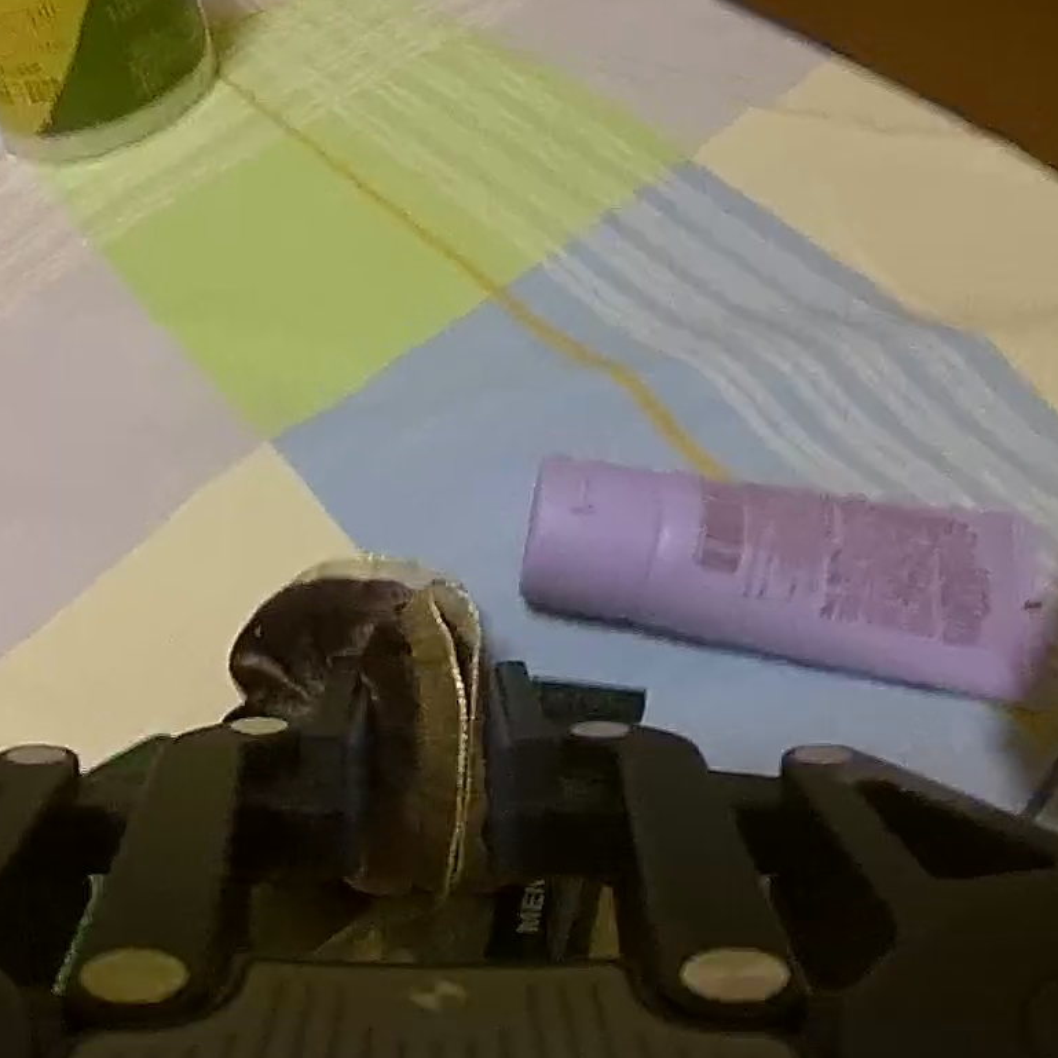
Query: Tap the dark fabric scrunchie on its side farthest from the purple tube. Does it scoot left or right as the camera sees it?
Result: right
Query: Seen by the camera, which item is not farther right, the dark fabric scrunchie or the purple tube?
Result: the dark fabric scrunchie
